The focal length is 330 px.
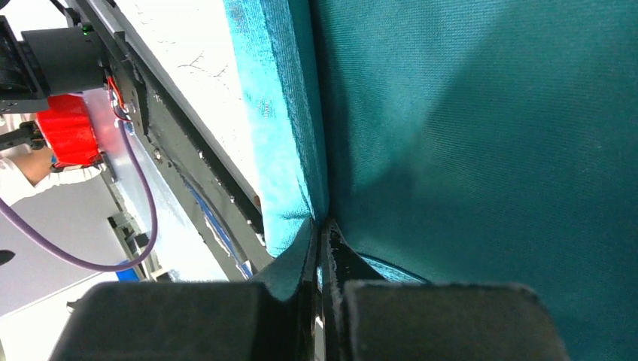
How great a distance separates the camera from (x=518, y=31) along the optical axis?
7.4cm

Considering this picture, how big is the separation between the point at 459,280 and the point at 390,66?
0.261 feet

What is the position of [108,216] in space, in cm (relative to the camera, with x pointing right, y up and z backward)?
(-135.2, -20.7, -204.4)

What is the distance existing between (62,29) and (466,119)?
16.11 inches

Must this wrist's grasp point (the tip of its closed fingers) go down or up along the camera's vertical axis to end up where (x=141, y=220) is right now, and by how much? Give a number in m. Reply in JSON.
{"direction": "down", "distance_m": 0.060}

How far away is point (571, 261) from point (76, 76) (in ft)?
1.394

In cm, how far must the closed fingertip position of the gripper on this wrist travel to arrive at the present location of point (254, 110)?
6.0

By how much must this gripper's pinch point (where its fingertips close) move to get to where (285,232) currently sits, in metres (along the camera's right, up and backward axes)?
(-0.017, -0.005, -0.006)

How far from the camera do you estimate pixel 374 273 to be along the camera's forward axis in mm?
82

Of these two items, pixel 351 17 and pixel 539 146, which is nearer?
pixel 539 146

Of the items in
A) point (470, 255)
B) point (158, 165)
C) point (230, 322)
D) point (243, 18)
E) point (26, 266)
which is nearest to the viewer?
point (230, 322)

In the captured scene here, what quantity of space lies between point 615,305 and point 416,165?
0.210 ft

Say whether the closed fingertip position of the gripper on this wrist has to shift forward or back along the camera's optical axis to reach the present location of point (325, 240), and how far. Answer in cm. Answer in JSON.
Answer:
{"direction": "back", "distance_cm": 3.3}

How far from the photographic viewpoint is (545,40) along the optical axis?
0.234 ft

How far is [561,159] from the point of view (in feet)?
0.258

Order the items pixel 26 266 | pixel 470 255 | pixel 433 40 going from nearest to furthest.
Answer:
pixel 433 40 → pixel 470 255 → pixel 26 266

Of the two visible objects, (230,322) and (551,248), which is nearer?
(230,322)

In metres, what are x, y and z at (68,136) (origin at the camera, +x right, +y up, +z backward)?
(-0.531, 0.100, -0.675)

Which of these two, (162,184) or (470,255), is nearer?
(470,255)

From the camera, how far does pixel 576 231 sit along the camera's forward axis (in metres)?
0.083

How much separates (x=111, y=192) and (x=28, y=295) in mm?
683

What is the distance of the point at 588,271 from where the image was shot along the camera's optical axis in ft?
0.277

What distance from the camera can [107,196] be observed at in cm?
206.4

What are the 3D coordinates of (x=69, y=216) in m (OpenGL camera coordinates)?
(-1.491, -0.189, -1.900)

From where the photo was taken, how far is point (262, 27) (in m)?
0.126

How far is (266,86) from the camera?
0.138 meters

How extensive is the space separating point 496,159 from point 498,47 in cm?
3.0
